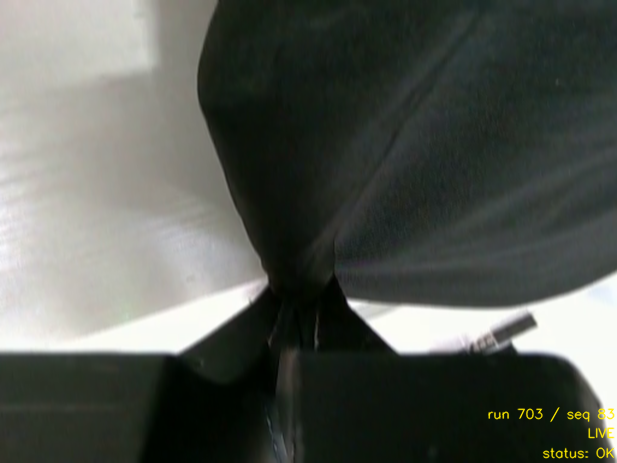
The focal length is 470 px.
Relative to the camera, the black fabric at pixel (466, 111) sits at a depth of 0.104m.
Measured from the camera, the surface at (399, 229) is 0.131m away.
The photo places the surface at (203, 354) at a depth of 0.080m.
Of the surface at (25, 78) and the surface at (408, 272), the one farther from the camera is the surface at (408, 272).
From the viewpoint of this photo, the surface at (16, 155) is 0.068m away.
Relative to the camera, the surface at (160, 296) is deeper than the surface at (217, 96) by 0.058m.
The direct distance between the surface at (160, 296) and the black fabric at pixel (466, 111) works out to 0.093m.
